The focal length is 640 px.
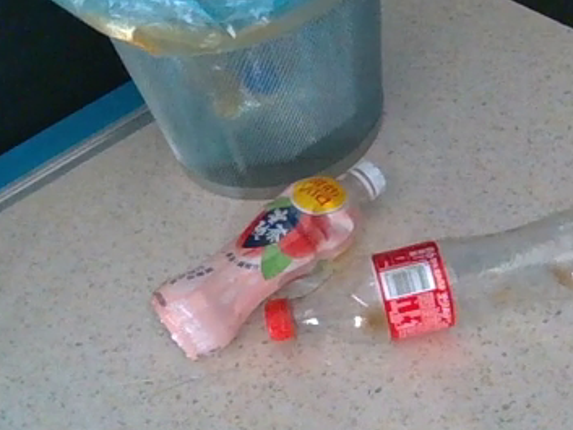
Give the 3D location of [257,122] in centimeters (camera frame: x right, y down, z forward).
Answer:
(-2.3, -7.1, 49.7)

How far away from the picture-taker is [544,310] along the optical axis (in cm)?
45.4

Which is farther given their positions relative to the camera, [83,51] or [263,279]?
[83,51]

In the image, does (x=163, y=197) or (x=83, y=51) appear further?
(x=83, y=51)

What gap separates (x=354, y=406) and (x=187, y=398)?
12.4 cm

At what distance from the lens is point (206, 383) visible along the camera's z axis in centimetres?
47.0

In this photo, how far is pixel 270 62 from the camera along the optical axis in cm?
44.7

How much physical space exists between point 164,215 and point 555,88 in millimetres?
386

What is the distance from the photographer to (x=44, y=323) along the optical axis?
539mm

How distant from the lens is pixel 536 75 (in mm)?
614

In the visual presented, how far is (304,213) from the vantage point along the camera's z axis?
0.473 meters

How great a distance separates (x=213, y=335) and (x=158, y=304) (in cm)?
4.5

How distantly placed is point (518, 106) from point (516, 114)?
0.43 inches

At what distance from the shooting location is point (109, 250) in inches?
22.78

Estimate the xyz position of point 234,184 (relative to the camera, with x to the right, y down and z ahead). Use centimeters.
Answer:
(-4.6, -2.7, 56.4)

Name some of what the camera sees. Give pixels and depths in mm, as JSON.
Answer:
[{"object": "red label", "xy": [417, 292], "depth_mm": 420}, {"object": "bin", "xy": [258, 88], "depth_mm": 467}]

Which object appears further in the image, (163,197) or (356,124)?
(163,197)

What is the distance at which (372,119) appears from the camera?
564 millimetres
